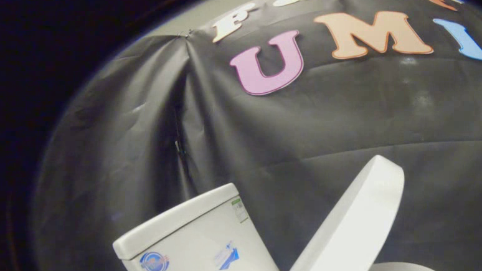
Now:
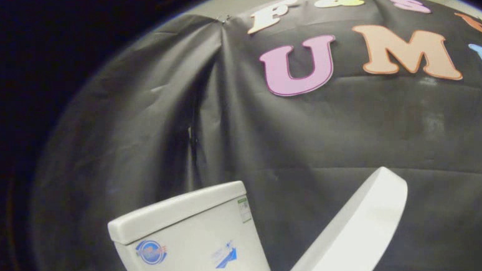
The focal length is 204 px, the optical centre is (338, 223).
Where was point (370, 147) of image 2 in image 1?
[355, 130]
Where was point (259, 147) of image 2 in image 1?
[247, 148]
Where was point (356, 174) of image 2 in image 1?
[346, 157]
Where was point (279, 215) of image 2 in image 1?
[279, 210]
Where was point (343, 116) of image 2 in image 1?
[322, 104]
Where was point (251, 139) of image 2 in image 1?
[237, 141]
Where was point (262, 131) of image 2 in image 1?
[246, 132]
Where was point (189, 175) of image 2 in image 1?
[184, 187]
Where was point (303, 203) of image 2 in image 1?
[300, 195]
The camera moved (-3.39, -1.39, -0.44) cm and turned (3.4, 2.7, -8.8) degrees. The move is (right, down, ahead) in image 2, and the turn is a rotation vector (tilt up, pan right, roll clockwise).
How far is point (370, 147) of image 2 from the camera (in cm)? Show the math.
Same point in image 1: (355, 130)
Lens distortion: too large to triangulate
Depth ≈ 67.5 cm
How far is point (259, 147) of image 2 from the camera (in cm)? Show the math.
Same point in image 1: (247, 148)
Lens distortion: too large to triangulate
Depth ≈ 78.9 cm
